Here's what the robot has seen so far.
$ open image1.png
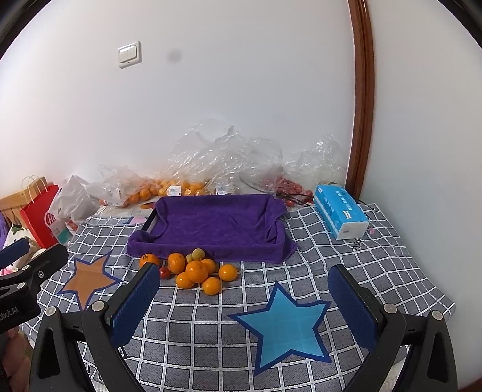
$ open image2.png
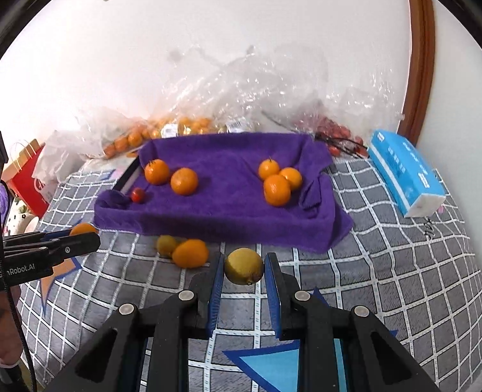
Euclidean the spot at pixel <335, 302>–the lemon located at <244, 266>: 12.4 cm
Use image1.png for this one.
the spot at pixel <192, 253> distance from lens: 37.8 cm
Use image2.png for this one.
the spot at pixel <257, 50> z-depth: 36.9 cm
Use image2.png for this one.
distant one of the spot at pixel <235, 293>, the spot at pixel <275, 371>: the spot at pixel <235, 293>
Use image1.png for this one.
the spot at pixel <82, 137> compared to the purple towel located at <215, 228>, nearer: the purple towel located at <215, 228>
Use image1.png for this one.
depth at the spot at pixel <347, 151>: 66.0 cm
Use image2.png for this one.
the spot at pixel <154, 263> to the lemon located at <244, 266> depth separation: 10.7 cm
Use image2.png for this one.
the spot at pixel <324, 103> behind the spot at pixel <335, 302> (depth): 22.8 cm
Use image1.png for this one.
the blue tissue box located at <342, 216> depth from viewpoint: 39.8 cm
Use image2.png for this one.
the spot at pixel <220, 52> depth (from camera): 38.0 cm
